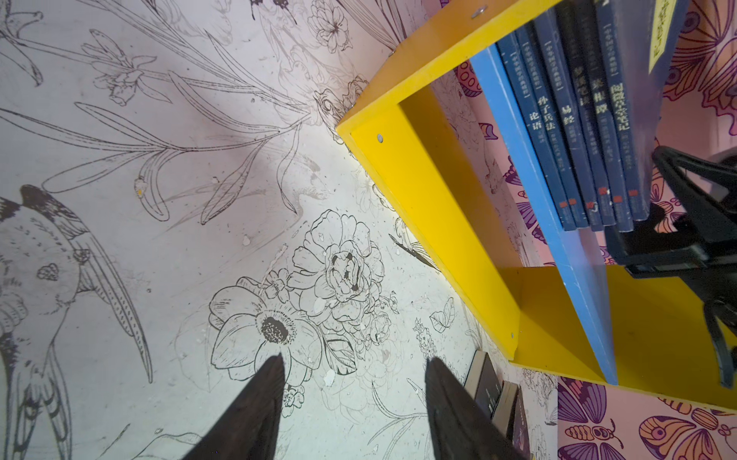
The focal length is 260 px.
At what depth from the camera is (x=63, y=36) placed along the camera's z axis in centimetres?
13.8

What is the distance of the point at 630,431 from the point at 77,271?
0.99 m

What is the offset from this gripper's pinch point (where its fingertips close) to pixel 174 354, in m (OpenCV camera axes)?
(-0.104, 0.020, 0.058)

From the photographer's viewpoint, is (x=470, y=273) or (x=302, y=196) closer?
(x=302, y=196)

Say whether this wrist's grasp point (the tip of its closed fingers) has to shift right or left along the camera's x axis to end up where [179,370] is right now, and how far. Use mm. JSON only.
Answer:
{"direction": "left", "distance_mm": 102}

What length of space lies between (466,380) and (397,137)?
330 mm

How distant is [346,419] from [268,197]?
7.46 inches

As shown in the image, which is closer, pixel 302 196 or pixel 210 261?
pixel 210 261

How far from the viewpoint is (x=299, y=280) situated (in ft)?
0.70

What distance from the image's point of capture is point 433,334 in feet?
1.08

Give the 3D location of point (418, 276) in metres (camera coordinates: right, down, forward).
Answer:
(0.080, 0.060, 0.324)

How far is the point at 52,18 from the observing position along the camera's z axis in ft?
0.45

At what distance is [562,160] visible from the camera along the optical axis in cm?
20.8

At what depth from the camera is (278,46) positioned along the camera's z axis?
230 mm

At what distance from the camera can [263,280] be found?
7.60 inches

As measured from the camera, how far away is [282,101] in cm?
22.6

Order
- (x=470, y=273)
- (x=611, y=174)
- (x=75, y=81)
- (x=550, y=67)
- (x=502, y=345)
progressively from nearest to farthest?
1. (x=75, y=81)
2. (x=550, y=67)
3. (x=611, y=174)
4. (x=470, y=273)
5. (x=502, y=345)

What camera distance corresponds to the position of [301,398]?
20.0cm

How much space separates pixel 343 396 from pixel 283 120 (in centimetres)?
23.0

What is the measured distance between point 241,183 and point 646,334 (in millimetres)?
587

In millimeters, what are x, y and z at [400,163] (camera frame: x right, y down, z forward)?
(55, -69, 310)

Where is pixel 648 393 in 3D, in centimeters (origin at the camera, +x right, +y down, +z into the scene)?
(40.3, 21.6, 35.3)

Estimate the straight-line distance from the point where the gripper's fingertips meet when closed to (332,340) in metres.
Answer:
0.14

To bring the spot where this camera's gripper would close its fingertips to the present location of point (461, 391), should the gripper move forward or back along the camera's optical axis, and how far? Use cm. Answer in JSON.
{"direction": "back", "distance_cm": 2.1}

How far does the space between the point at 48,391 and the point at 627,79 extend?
0.36 metres

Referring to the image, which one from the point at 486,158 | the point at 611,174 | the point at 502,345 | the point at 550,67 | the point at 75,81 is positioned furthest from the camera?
the point at 486,158

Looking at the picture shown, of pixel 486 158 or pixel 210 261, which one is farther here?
pixel 486 158
